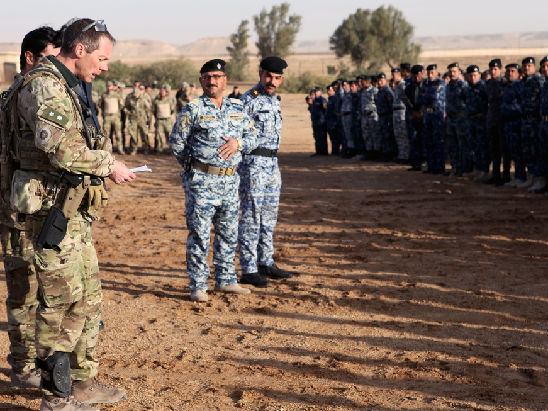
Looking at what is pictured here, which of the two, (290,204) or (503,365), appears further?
(290,204)

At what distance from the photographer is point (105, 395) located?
3898mm

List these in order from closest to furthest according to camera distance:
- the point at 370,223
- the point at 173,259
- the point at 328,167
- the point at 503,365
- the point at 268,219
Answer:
the point at 503,365 → the point at 268,219 → the point at 173,259 → the point at 370,223 → the point at 328,167

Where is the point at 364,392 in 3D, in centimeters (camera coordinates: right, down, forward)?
(53, 109, 408)

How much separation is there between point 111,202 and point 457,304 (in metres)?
7.33

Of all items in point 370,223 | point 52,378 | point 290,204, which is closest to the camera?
point 52,378

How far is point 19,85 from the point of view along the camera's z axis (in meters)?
3.44

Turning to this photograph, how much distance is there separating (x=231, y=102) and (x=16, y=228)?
2.62m

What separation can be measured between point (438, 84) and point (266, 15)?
5107 centimetres

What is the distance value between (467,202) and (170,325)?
6.59m

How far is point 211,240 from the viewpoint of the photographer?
28.5 ft

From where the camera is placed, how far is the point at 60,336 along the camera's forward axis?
359cm

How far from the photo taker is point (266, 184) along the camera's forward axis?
644 centimetres

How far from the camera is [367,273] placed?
6.99m

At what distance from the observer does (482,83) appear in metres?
12.5

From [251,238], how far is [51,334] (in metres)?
3.07

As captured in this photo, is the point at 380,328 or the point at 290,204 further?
the point at 290,204

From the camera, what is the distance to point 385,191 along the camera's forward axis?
1227 centimetres

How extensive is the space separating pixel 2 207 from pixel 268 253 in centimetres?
316

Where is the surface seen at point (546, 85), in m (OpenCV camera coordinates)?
(4.06, -1.78, 10.39)

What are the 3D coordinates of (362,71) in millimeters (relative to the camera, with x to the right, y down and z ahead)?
(6167, -9312, 48628)

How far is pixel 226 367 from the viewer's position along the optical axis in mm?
4561
